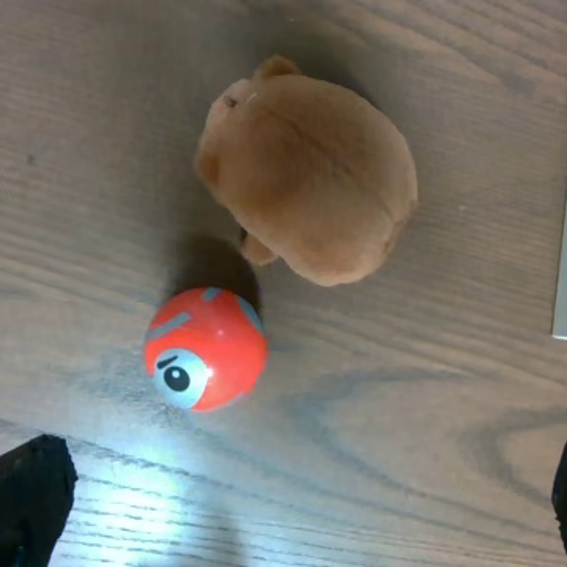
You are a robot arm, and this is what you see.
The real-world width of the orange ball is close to 6 cm.
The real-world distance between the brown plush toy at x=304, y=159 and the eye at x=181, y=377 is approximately 11 cm.
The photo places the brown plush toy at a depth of 21 cm.
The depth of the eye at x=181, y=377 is 22 cm.
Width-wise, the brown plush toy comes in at 10 cm.
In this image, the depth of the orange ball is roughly 22 cm.
